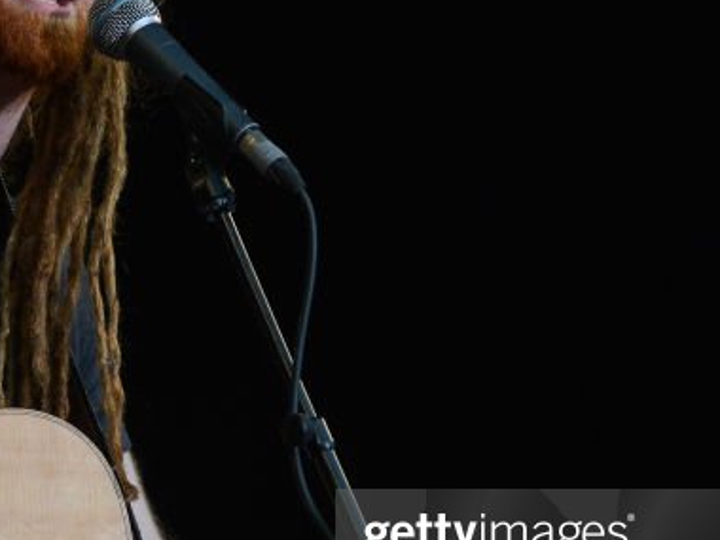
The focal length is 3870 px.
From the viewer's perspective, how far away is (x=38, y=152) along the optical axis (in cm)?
588

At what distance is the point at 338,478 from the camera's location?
13.5 feet

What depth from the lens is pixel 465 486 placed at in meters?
8.01

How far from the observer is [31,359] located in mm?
5376
